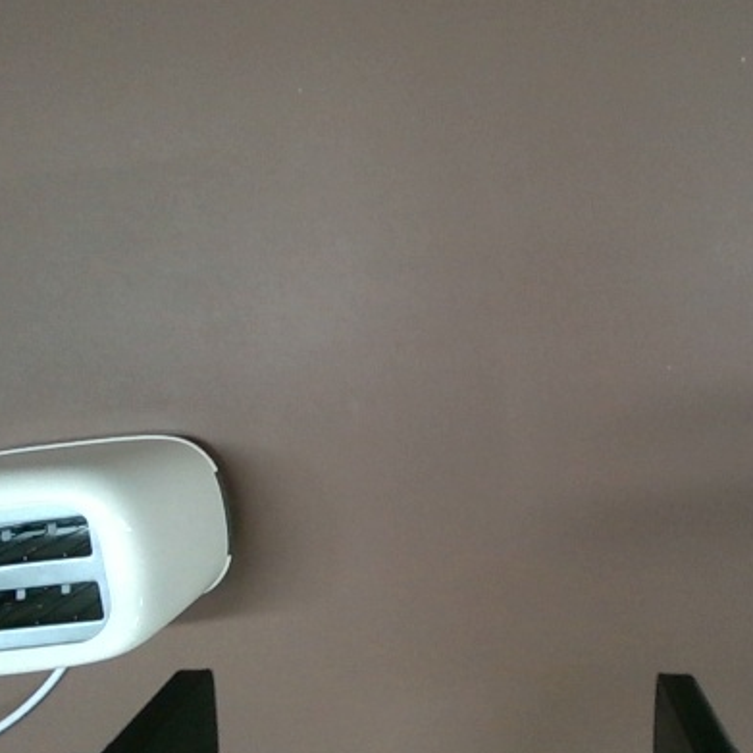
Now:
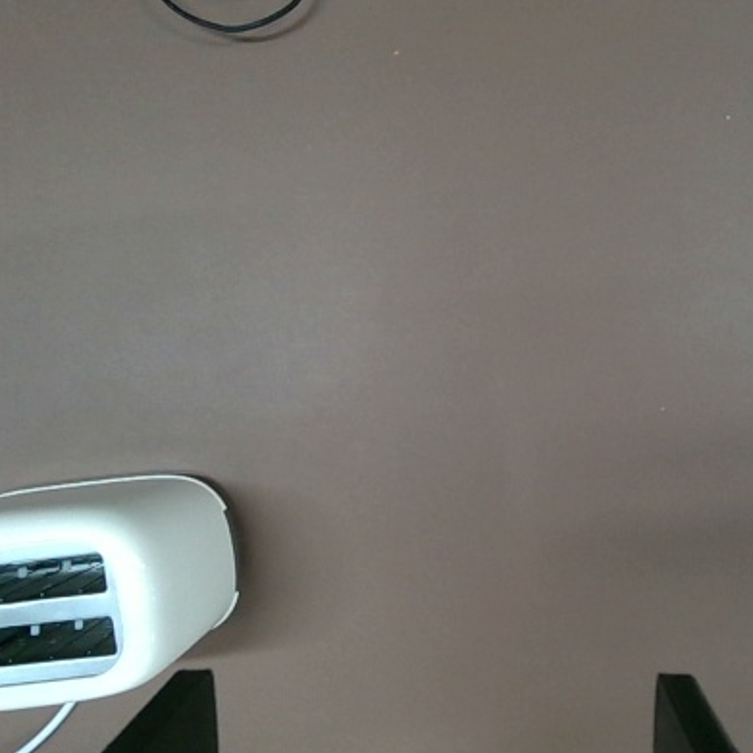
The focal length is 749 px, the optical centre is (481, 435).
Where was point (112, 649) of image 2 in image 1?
[99, 614]
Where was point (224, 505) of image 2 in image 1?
[215, 467]
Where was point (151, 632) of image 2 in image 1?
[139, 597]
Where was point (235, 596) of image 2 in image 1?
[228, 560]
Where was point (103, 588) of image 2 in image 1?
[88, 552]
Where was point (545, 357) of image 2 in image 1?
[549, 313]
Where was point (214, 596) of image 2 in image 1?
[206, 560]
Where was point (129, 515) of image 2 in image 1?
[117, 477]
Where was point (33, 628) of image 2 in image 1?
[19, 593]
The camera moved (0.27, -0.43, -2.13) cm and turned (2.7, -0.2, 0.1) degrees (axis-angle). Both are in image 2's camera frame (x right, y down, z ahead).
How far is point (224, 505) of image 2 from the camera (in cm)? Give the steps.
Match in image 1: (215, 467)
Lens distortion: small
Without the rotation = (215, 467) rotated by (-2.7, 0.2, -0.1) degrees = (217, 503)
Disparity in x = 217 − 224 = -7 px, too small to triangulate
Depth ≈ 62.6 cm
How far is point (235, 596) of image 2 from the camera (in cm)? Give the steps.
Match in image 1: (228, 560)
Lens distortion: small
Without the rotation = (228, 560) rotated by (-2.7, 0.2, -0.1) degrees = (229, 597)
Disparity in x = 229 − 235 = -6 px, too small to triangulate
Depth ≈ 62.7 cm
